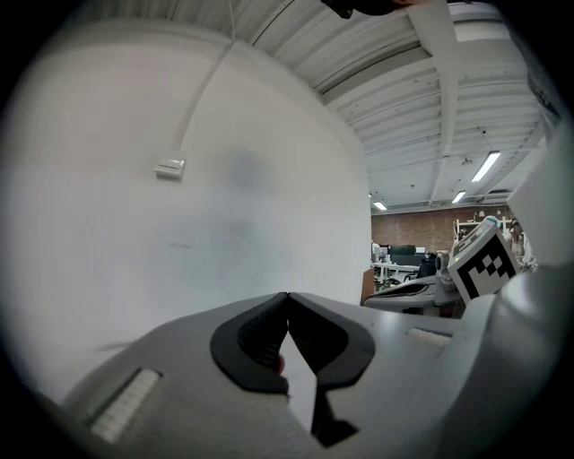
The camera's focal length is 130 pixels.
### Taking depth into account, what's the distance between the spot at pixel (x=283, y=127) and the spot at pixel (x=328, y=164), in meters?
0.462

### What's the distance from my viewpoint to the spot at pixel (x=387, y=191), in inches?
142.7

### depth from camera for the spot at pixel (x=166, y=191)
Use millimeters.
349

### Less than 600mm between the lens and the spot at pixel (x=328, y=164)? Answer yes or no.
no

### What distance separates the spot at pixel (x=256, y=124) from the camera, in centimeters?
57.5

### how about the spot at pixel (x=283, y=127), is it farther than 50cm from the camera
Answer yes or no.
yes

